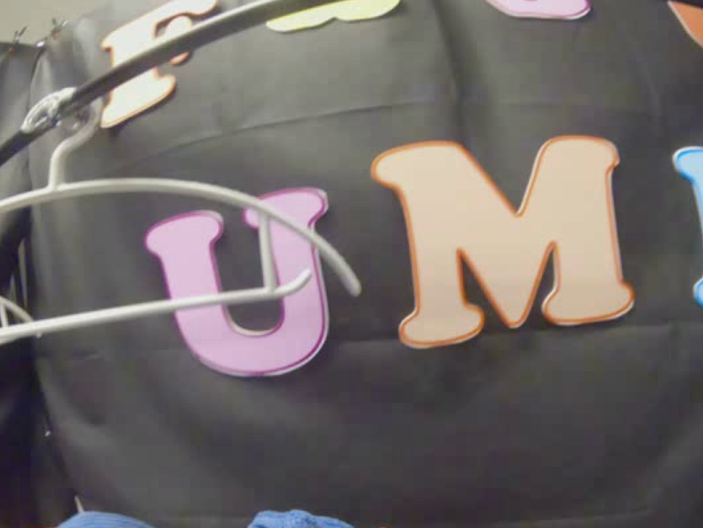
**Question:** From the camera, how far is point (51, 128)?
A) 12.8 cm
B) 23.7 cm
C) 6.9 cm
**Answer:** B)

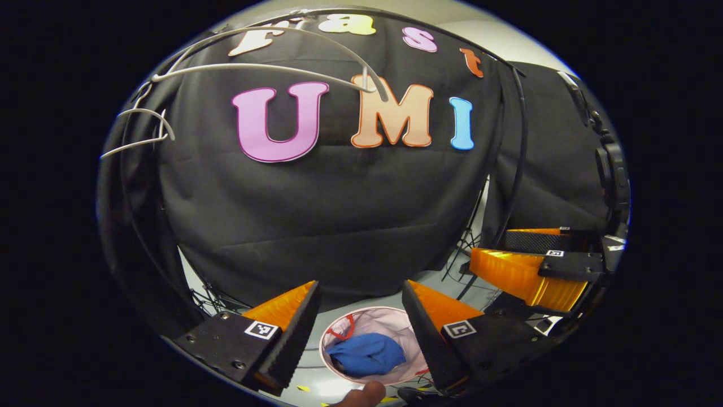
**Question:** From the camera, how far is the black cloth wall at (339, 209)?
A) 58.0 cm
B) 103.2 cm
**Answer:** A)

